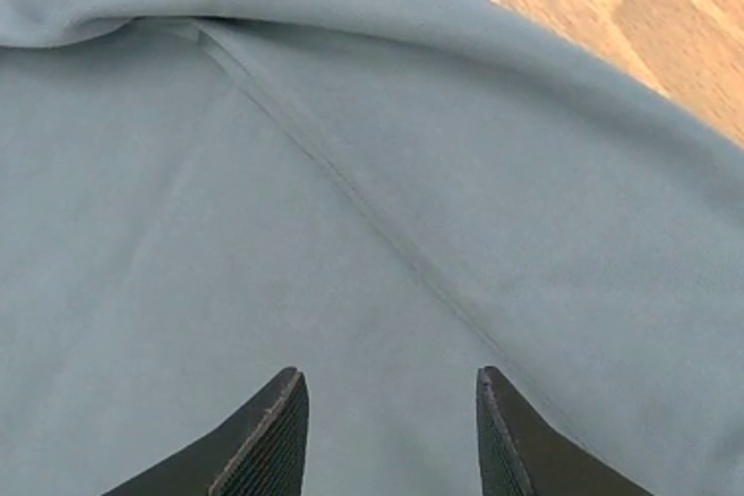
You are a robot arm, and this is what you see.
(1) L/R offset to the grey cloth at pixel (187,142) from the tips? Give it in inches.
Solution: Left: 2.6 inches.
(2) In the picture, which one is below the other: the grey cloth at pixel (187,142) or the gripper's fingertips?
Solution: The gripper's fingertips.
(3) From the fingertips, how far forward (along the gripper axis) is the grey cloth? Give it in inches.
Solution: 4.3 inches.
